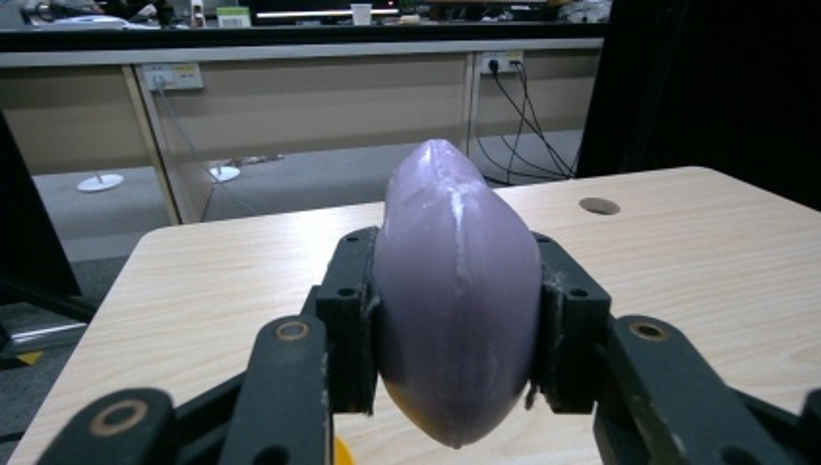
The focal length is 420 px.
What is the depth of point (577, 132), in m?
2.230
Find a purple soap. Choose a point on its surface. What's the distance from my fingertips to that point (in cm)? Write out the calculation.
Where the fingertips would meet: pixel (446, 260), depth ≈ 11.4 cm
Purple soap: pixel (457, 264), depth ≈ 7.1 cm
Ahead = object depth - fingertip depth = 7.1 - 11.4 = -4.3 cm
Right of the fingertips ≈ -0.2 cm
Down from the fingertips ≈ -0.2 cm
Straight-line distance = √(ahead² + right² + down²) = √((-4.3)² + (-0.2)² + (-0.2)²) = 4.3 cm
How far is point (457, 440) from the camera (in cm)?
8.0
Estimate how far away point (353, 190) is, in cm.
245.7
